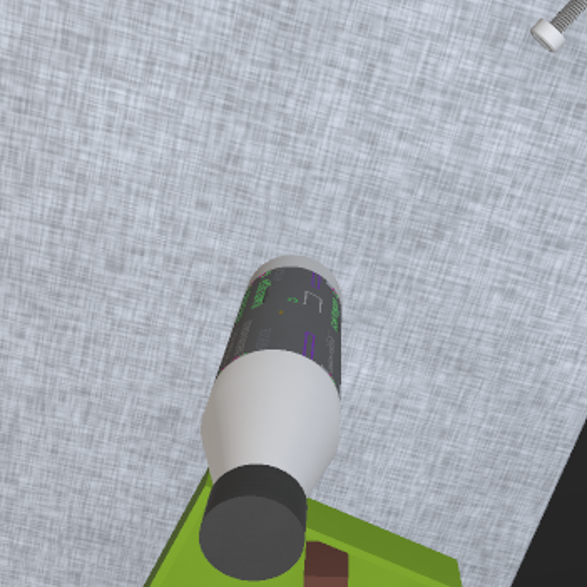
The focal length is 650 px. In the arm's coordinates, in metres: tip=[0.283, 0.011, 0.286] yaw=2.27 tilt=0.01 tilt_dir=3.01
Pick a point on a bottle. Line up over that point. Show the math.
Bottle: at (271, 418)
Where the gripper would land: (346, 155)
Gap right in the image ≈ -0.023 m
Gap up in the image ≈ -0.057 m
Image right, in the arm's axes = (cos(yaw), sin(yaw)) = (cos(2.27), sin(2.27)) = (-0.644, 0.765)
Image up, in the arm's axes = (-sin(yaw), cos(yaw)) = (-0.765, -0.644)
Move = gap right * image right + gap up * image up = -0.023 * (-0.644, 0.765) + (-0.057) * (-0.765, -0.644) = (0.058, 0.019) m
Goal = tip + move = (0.283, 0.011) + (0.058, 0.019) = (0.341, 0.030) m
Distance to move = sqrt(0.058^2 + 0.019^2) = 0.061 m
Lined up to begin with (within 0.02 m)? 0.061 >= 0.02, so no
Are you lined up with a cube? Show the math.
Cube: at (325, 572)
Where the gripper would land: (346, 155)
Gap right in the image ≈ -0.010 m
Gap up in the image ≈ -0.226 m
Image right, in the arm's axes = (cos(yaw), sin(yaw)) = (cos(2.27), sin(2.27)) = (-0.644, 0.765)
Image up, in the arm's axes = (-sin(yaw), cos(yaw)) = (-0.765, -0.644)
Move = gap right * image right + gap up * image up = -0.010 * (-0.644, 0.765) + (-0.226) * (-0.765, -0.644) = (0.179, 0.138) m
Goal = tip + move = (0.283, 0.011) + (0.179, 0.138) = (0.462, 0.149) m
Distance to move = sqrt(0.179^2 + 0.138^2) = 0.226 m
Lined up (within 0.02 m)? 0.226 >= 0.02, so no
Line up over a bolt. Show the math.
Bolt: at (577, 4)
Where the gripper would land: (346, 155)
Gap right in the image ≈ 0.100 m
Gap up in the image ≈ 0.070 m
Image right, in the arm's axes = (cos(yaw), sin(yaw)) = (cos(2.27), sin(2.27)) = (-0.644, 0.765)
Image up, in the arm's axes = (-sin(yaw), cos(yaw)) = (-0.765, -0.644)
Move = gap right * image right + gap up * image up = 0.100 * (-0.644, 0.765) + 0.070 * (-0.765, -0.644) = (-0.118, 0.031) m
Goal = tip + move = (0.283, 0.011) + (-0.118, 0.031) = (0.165, 0.042) m
Distance to move = sqrt((-0.118)^2 + 0.031^2) = 0.122 m
Lined up to begin with (within 0.02 m)? 0.122 >= 0.02, so no
